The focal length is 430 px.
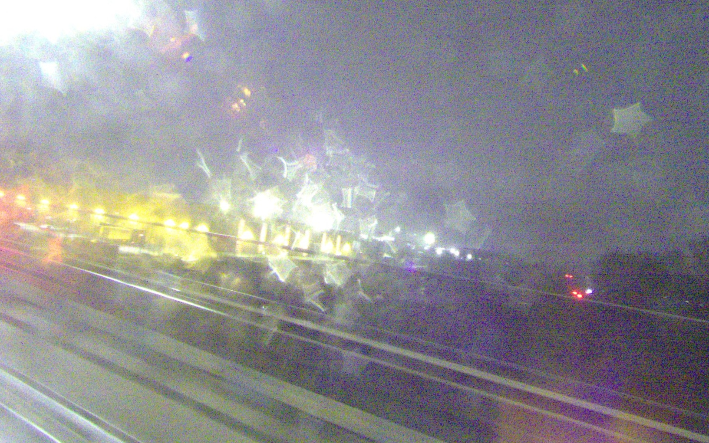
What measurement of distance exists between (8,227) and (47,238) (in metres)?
1.85

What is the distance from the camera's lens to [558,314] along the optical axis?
15.3ft

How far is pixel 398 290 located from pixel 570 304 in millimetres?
1985

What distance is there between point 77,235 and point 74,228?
167 mm

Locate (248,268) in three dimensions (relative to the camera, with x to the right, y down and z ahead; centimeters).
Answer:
(-169, 73, 681)

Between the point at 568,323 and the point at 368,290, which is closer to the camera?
the point at 568,323

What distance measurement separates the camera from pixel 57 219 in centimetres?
911

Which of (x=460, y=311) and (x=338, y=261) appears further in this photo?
(x=338, y=261)

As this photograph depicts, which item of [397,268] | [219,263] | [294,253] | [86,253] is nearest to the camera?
[397,268]

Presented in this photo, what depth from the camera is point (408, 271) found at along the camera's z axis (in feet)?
18.1

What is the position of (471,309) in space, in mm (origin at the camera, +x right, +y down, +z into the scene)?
(1414, 1026, 5238)

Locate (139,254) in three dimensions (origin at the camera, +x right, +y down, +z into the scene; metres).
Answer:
(-3.98, 0.58, 7.79)

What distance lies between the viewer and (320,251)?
6027mm

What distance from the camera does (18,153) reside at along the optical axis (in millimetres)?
10384

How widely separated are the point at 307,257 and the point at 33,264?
330 cm

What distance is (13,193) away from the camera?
34.0ft

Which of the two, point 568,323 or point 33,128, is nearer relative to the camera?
point 568,323

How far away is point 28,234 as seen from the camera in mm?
9516

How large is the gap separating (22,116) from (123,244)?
17.7ft

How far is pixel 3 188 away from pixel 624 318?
10.8 m

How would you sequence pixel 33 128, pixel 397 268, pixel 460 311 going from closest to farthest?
pixel 460 311
pixel 397 268
pixel 33 128

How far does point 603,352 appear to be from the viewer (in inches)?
2385

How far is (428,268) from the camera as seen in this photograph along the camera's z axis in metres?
5.33
